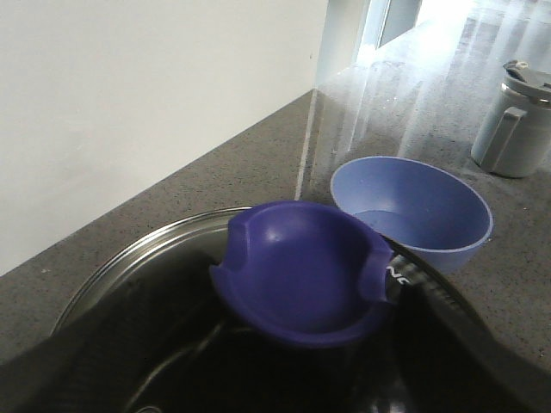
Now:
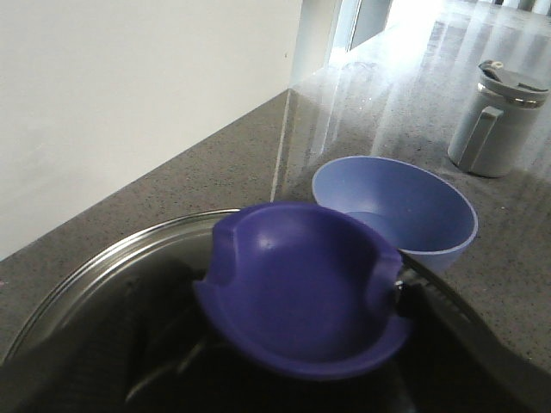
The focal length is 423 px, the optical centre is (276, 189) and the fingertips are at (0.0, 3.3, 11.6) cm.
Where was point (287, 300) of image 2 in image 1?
[290, 285]
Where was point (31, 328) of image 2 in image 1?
[71, 311]
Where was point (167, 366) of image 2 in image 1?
[188, 342]
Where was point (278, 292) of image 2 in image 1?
[283, 278]
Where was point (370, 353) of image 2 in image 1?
[354, 327]
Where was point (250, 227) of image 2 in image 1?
[260, 222]
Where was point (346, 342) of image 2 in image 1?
[336, 318]
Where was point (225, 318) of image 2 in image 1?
[235, 298]
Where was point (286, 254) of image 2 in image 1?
[291, 246]
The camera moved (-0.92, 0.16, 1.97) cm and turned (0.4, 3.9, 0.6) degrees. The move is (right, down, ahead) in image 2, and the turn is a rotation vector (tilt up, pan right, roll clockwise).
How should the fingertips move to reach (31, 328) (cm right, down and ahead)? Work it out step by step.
Match in image 1: (71, 311)
Lens distortion: small
With the camera's turn undone = (71, 311) rotated by (-0.4, -3.9, -0.6) degrees = (35, 321)
Parallax in y = 321 - 328 = -7 px, too small to triangulate
Depth ≈ 14.0 cm
Right of the camera = (x - centre x) · depth / focal length = (31 - 276) · 14.0 / 423 = -8.1 cm
Down from the camera = (y - centre y) · depth / focal length = (328 - 189) · 14.0 / 423 = 4.6 cm
Offset = (right, down, depth) - fingertips = (-8.1, 4.6, 14.0) - (0.0, 3.3, 11.6) = (-8.1, 1.3, 2.4) cm
Between the fingers? no
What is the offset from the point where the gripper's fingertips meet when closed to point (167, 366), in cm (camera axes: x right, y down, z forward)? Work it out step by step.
Match in image 1: (188, 342)
Lens distortion: small
With the camera's turn undone = (188, 342) rotated by (-0.4, -3.9, -0.6) degrees = (159, 349)
Parallax in y = 349 - 366 = -17 px
Pixels from centre = 349 - 189 = 160 px
Depth = (focal length · move down - pixels from centre · move ahead) / parallax = (423 · 0.16 - 160 · 1.97) / (-17) = (67.68 - 315.2) / (-17) = -247.52 / (-17) = 14.6 cm
Right of the camera = (x - centre x) · depth / focal length = (167 - 276) · 14.6 / 423 = -3.8 cm
Down from the camera = (y - centre y) · depth / focal length = (366 - 189) · 14.6 / 423 = 6.1 cm
Offset = (right, down, depth) - fingertips = (-3.8, 6.1, 14.6) - (0.0, 3.3, 11.6) = (-3.8, 2.8, 3.0) cm
Between the fingers? no
